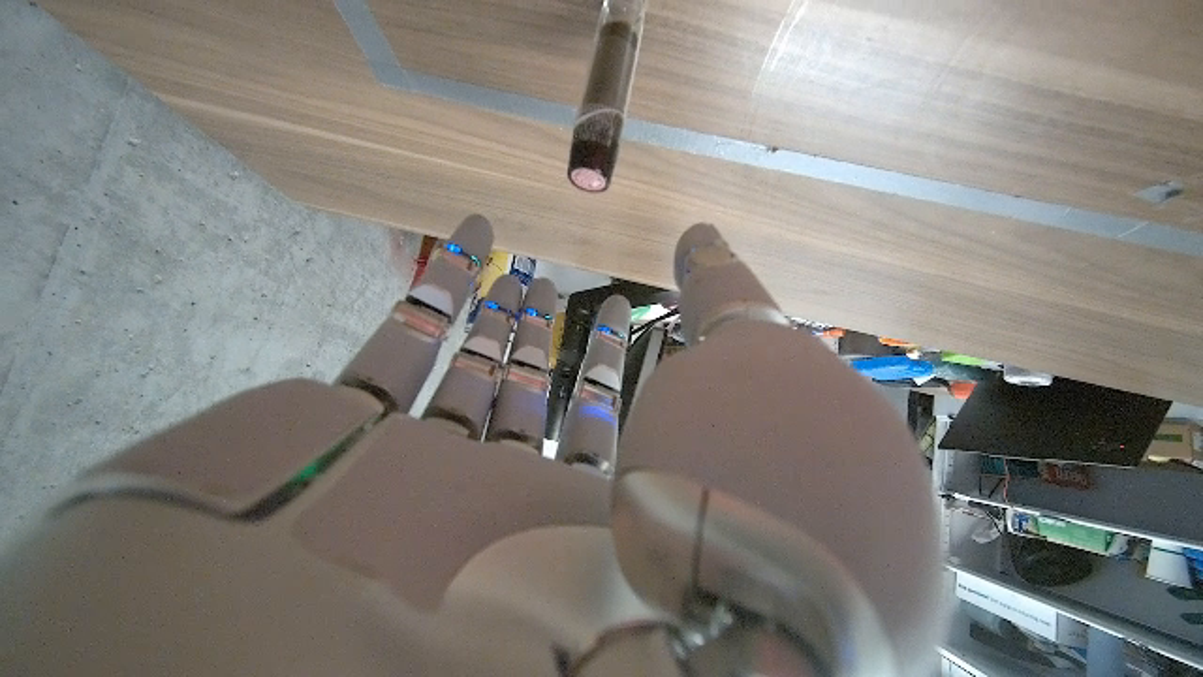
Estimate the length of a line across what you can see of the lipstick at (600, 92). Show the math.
Real span ≈ 1.7 cm
Edges: (584, 89), (629, 98)
Span in the image = sqrt((629 - 584)^2 + (98 - 89)^2) = 46 px
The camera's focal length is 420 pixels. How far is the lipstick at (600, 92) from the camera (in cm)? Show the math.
Distance = focal length * real span / span in the image = 420 * 1.7 / 46 = 15.5 cm
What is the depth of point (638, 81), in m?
0.214
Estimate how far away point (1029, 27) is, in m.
0.154
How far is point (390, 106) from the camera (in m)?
0.277
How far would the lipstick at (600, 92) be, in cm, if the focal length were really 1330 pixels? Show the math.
Distance = focal length * real span / span in the image = 1330 * 1.7 / 46 = 49.2 cm
